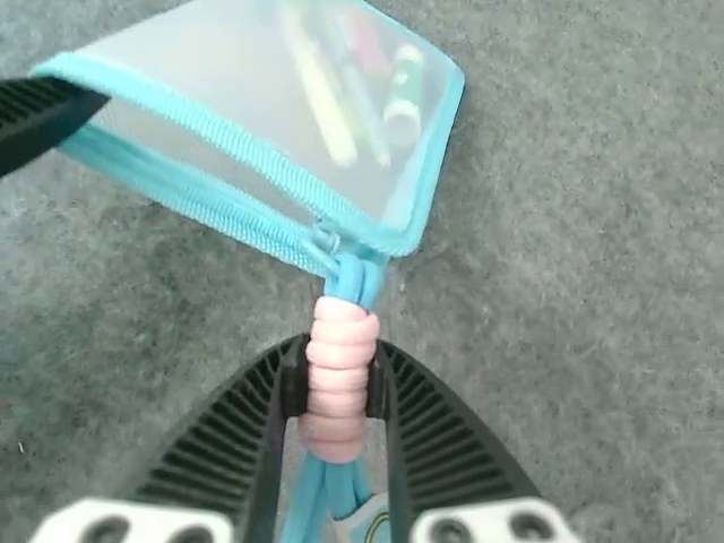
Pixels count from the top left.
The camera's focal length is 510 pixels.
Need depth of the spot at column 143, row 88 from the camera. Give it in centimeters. 13.7 centimeters
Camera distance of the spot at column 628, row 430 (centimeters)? 28.9 centimeters
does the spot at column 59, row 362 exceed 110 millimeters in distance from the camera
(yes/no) yes
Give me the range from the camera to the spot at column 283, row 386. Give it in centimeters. 11.5 centimeters
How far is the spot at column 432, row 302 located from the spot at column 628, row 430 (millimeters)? 132 millimeters
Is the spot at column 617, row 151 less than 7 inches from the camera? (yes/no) no
